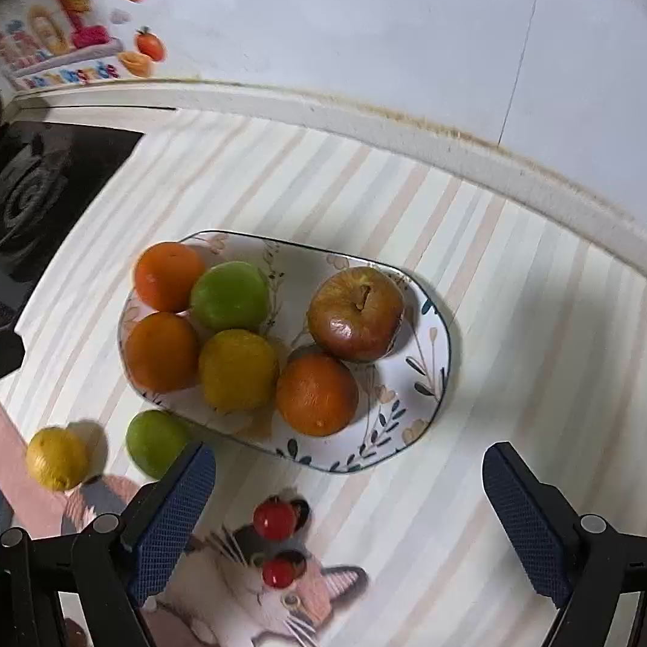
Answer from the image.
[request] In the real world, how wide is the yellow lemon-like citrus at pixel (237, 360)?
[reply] 2.1 in
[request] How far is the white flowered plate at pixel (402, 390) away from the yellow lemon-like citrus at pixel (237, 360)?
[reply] 4.6 in
